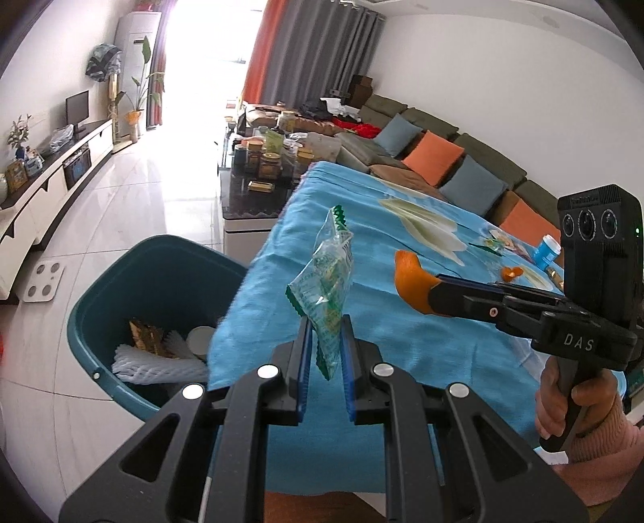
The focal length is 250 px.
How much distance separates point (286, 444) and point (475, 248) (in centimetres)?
38.0

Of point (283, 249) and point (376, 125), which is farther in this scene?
point (376, 125)

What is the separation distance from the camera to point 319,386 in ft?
0.448

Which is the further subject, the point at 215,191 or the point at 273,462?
the point at 215,191

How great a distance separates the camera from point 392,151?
2045 millimetres

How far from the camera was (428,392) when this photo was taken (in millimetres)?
71

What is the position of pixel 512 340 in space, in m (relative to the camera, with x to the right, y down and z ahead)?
(0.216, 0.092, 0.213)

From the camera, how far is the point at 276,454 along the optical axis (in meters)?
0.103

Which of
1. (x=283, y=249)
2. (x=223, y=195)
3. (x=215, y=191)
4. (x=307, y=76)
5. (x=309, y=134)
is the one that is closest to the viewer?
(x=283, y=249)

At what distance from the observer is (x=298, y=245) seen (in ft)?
0.757

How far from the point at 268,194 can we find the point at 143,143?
7.809 feet

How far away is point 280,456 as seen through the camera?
0.337 ft

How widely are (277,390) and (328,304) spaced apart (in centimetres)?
4.8

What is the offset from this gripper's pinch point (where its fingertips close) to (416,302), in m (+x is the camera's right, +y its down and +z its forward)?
(0.056, -0.010, 0.010)

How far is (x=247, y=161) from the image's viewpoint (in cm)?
99.4

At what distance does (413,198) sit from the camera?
434mm

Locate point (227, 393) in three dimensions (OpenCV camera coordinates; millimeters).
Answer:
(-32, 44, 69)

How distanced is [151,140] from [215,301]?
3.030 metres

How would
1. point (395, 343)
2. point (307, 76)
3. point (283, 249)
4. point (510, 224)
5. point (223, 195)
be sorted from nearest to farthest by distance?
point (395, 343), point (283, 249), point (223, 195), point (510, 224), point (307, 76)

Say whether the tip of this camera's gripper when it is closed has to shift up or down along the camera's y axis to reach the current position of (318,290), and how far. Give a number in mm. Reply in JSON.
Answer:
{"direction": "up", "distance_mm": 21}

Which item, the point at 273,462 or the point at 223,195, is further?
the point at 223,195

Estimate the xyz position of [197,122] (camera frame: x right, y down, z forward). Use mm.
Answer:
(-1807, -1981, 2821)

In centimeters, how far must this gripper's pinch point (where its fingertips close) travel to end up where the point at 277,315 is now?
5.1

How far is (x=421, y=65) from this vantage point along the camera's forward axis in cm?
207.7

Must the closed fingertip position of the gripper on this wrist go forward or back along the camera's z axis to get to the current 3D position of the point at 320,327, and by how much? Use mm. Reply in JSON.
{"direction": "back", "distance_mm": 21}

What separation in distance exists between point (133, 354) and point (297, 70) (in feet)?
12.251

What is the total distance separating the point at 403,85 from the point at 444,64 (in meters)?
0.684
